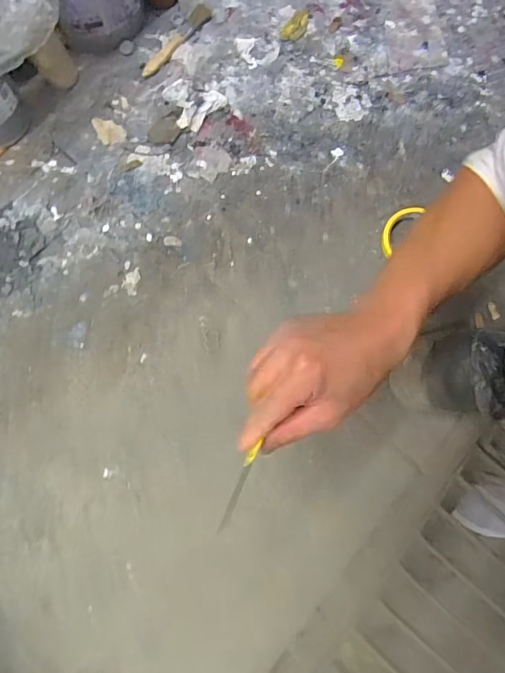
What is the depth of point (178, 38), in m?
0.737
